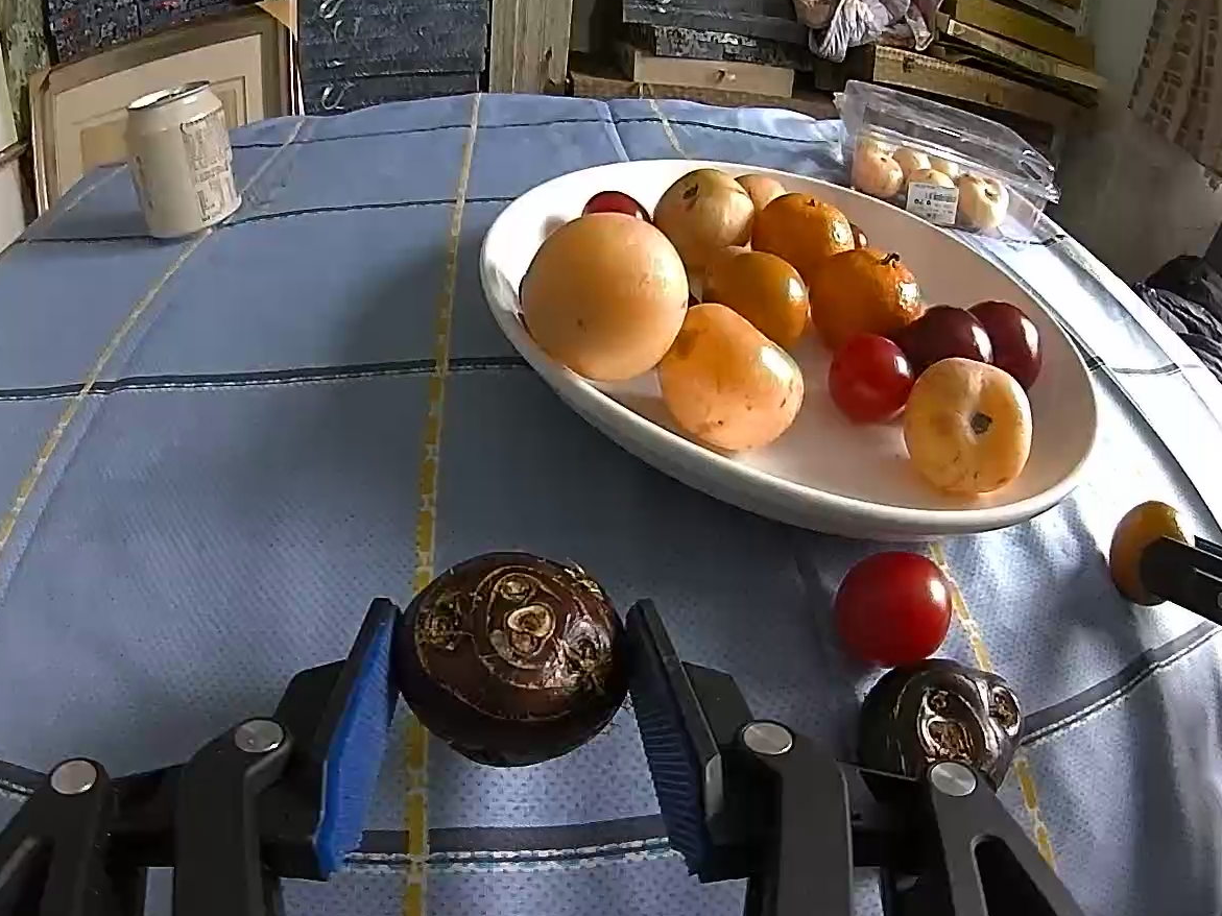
Viewed from the camera, which direction does the dark brown chestnut at 938,709 move if it trades places with the pale can at 173,130: right or left? left
After a quarter turn to the left, which edge would the pale can at 173,130 be closer to, the bottom or top? bottom
Would it be a mistake to describe the dark brown chestnut at 938,709 as being to the right of the dark brown round fruit at 509,657 in this photo? no
